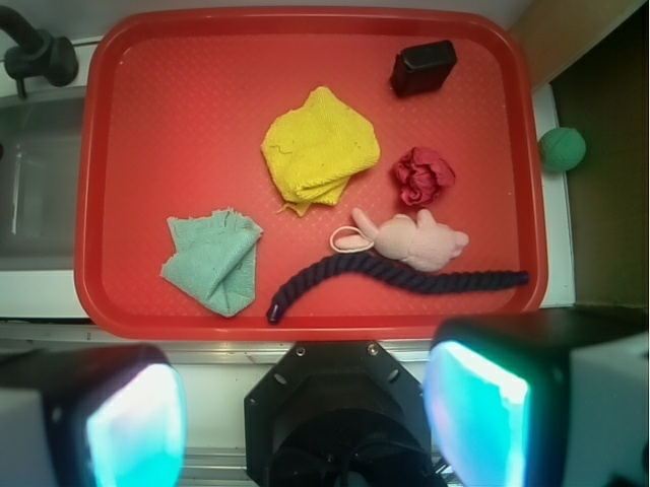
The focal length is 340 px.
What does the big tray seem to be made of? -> Smooth, hard plastic
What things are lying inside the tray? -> There are a yellow cloth, a teal cloth, a small black box, a crumpled dark pink item, a pink plush toy and a dark twisted rope.
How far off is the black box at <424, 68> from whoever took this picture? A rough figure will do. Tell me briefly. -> Around 27 cm.
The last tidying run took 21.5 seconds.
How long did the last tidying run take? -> The last tidying run took 21.5 seconds.
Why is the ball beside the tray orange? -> The ball beside the tray isn't orange; it is green.
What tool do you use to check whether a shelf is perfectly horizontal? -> A spirit level
